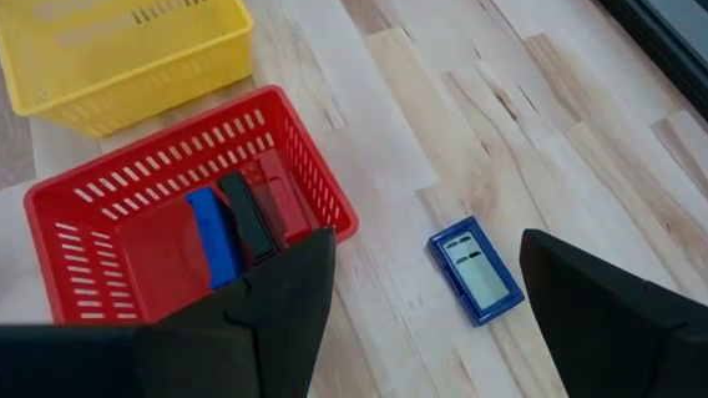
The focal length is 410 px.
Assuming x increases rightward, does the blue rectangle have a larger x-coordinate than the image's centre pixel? Yes.
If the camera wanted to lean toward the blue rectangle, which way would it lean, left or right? Right.
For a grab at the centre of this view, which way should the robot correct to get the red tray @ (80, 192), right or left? Left.
